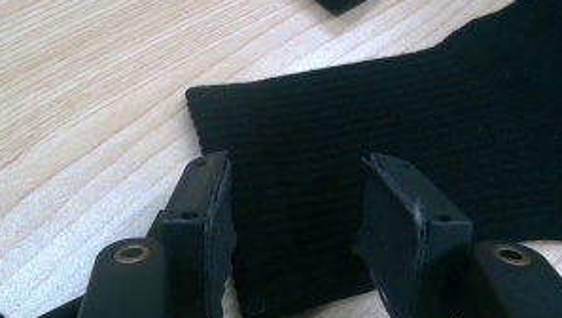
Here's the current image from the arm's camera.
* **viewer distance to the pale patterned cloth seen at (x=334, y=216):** Can't see any pale patterned cloth
* **pixel of the flat sock:** (x=443, y=125)
